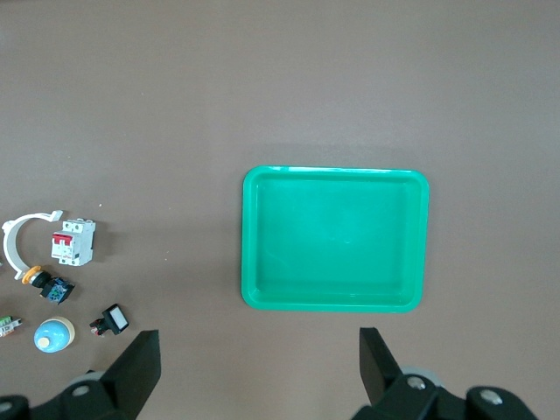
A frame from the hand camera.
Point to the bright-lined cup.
I can't see the bright-lined cup here.
Between the green tray at (334, 239) and point (378, 339), which is nearer the lens? Tell me briefly.
Going with point (378, 339).
Determine the distance from point (139, 94) to point (374, 97). Tell me briefly.
About 42.7 cm, straight-line.
How far off is point (382, 226) from whoever took this picture? Tell me briefly.
Depth: 63.3 cm.
